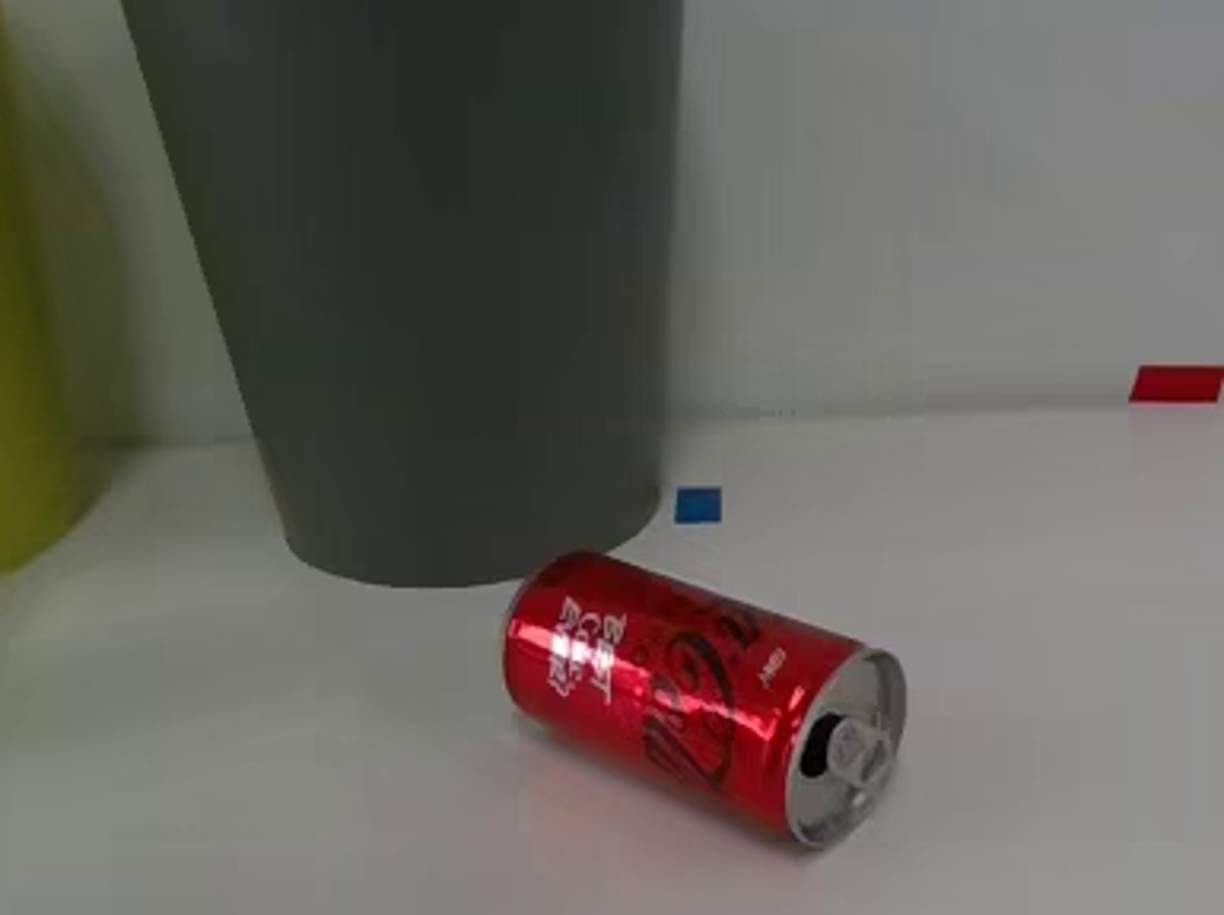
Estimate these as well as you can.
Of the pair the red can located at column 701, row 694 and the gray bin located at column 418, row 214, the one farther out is the gray bin.
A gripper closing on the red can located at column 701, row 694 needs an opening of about 5.1 centimetres.
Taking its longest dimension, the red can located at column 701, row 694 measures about 11.5 centimetres.
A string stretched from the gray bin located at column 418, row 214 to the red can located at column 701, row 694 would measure 18.8 centimetres.
